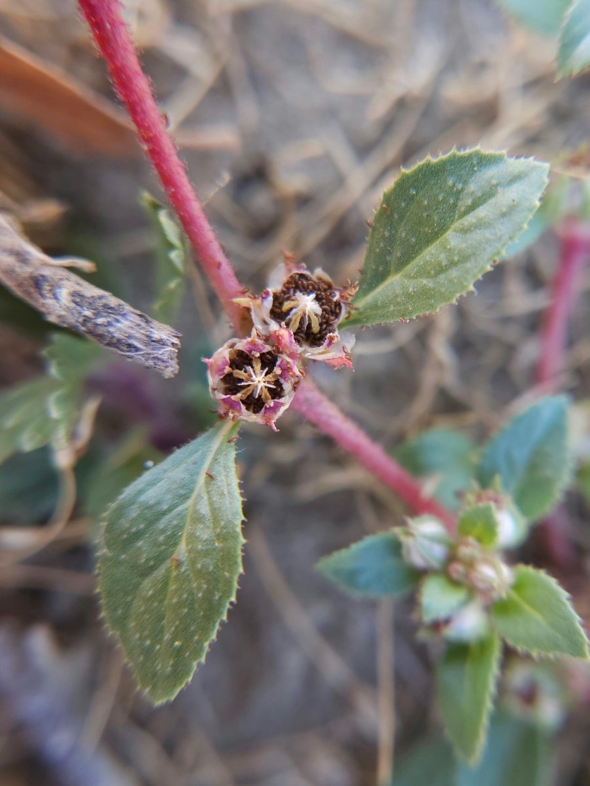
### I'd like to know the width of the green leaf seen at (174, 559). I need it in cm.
Just about 0.6 cm.

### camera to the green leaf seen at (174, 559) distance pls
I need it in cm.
The depth is 4.1 cm.

